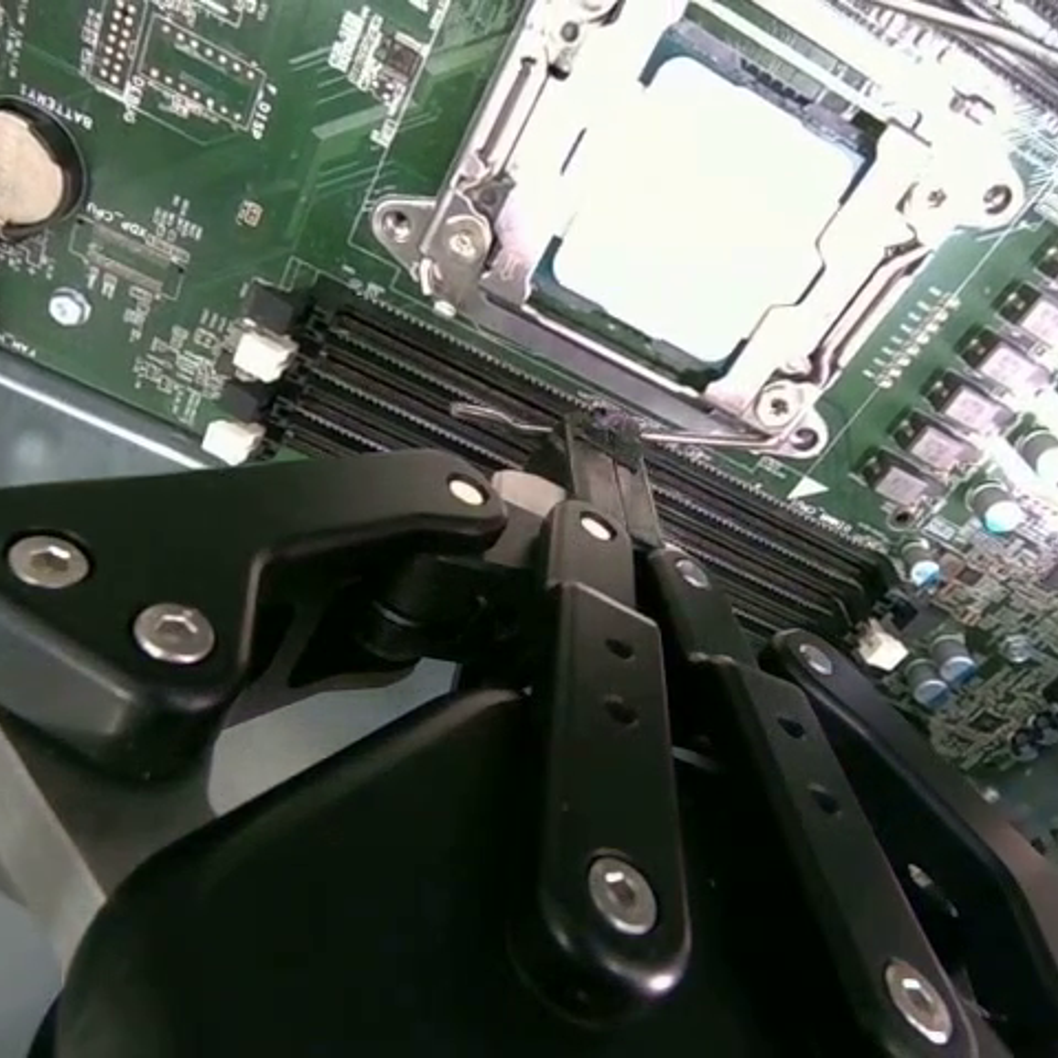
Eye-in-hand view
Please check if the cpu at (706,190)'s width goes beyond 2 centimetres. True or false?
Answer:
true
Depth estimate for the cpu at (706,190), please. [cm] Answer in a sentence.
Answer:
It's 15.1 centimetres away.
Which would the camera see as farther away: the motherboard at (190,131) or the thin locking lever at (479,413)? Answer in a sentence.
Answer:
The more distant is the thin locking lever.
